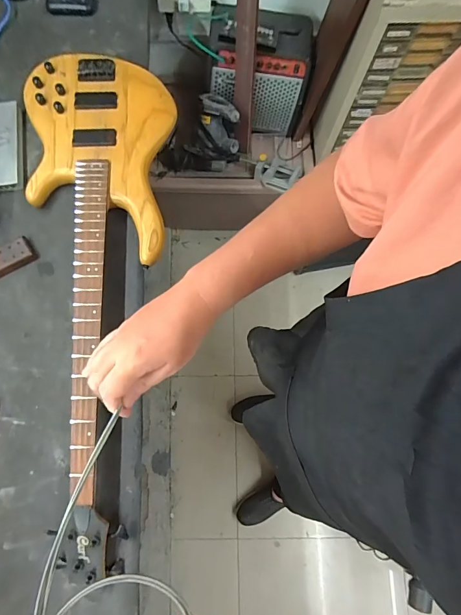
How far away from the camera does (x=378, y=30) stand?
828 mm

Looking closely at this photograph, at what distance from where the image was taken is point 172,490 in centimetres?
131.8

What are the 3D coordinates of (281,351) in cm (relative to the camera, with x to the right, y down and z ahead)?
(9.0, 8.3, 64.7)

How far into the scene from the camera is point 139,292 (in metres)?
0.758

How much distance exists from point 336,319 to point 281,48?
1.072 m

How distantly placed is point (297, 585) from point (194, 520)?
433 mm

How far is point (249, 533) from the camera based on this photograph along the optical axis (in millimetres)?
1287

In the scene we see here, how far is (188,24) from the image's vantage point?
3.701ft

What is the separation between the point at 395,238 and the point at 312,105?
1.106m

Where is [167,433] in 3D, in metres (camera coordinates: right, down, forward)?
(-0.247, 0.493, 1.367)

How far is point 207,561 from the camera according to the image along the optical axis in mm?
1248

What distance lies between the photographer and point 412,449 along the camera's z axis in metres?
0.250

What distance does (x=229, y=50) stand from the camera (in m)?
1.079

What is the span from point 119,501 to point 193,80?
1444 mm

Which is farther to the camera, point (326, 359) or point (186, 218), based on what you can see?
point (186, 218)

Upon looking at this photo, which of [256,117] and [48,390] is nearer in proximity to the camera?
[48,390]

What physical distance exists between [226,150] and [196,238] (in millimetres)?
493

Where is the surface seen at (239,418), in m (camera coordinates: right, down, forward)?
(0.033, 0.448, 1.411)

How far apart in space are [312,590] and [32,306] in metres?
1.330

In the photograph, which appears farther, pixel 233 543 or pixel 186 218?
pixel 186 218

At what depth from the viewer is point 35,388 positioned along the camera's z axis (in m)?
0.676

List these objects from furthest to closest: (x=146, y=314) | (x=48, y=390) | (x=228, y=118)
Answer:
1. (x=228, y=118)
2. (x=48, y=390)
3. (x=146, y=314)

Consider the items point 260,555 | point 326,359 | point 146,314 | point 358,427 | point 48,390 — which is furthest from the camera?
point 260,555
